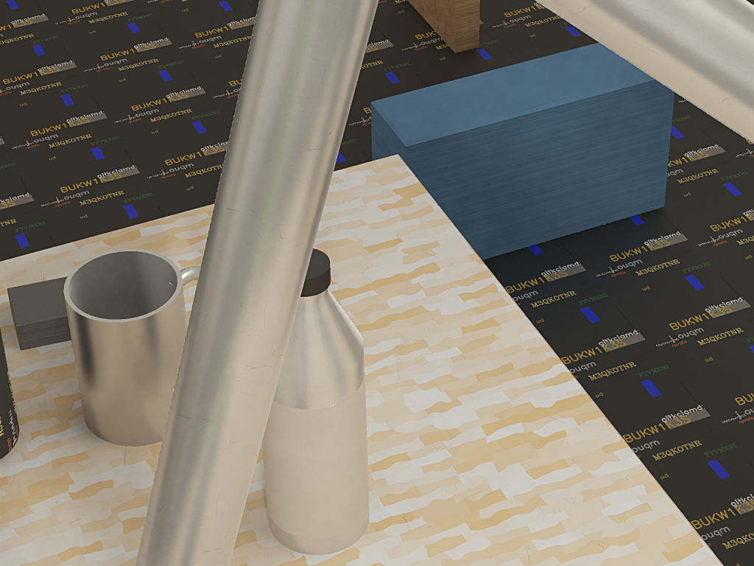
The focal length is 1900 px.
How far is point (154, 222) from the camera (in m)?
1.491
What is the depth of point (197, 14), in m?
3.319
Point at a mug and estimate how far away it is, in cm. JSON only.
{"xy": [129, 348], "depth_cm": 123.8}
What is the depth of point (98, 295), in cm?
129.6
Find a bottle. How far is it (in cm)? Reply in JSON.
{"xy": [318, 427], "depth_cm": 114.2}
